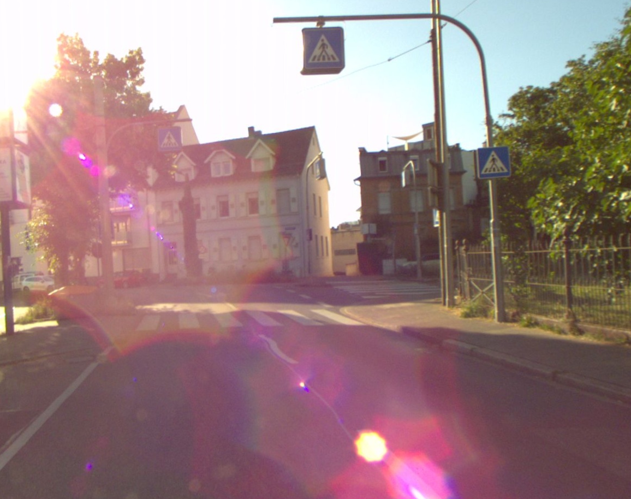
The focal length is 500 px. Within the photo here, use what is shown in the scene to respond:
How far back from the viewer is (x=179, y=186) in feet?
136

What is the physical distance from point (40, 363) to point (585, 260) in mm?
9290

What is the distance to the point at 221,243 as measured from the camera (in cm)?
4145

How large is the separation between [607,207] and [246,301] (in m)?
13.4

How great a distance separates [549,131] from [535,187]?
67.3ft

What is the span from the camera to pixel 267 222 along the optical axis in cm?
4074

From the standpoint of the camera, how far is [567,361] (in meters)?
8.07

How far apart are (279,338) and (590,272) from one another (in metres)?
5.49

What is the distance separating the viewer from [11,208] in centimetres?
975

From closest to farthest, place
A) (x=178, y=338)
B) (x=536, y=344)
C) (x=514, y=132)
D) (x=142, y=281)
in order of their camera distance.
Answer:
(x=536, y=344), (x=178, y=338), (x=514, y=132), (x=142, y=281)

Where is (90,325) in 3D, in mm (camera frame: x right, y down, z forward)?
(-6240, 2097, 12626)

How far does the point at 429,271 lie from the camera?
32460 millimetres

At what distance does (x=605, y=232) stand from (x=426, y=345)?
3.31m

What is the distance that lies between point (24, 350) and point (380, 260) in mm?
36234

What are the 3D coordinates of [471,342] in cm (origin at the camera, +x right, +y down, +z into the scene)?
(260, 168, 980)

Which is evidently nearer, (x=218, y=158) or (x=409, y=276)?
(x=409, y=276)

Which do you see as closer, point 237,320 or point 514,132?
point 237,320

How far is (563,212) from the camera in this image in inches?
416

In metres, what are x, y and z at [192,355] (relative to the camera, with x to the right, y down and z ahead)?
(-2.23, 1.88, 8.52)

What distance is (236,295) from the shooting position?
73.8 feet

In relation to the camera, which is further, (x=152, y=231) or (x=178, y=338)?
(x=152, y=231)

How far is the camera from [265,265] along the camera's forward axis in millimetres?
40780

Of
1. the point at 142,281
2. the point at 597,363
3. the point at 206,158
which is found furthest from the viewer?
the point at 206,158
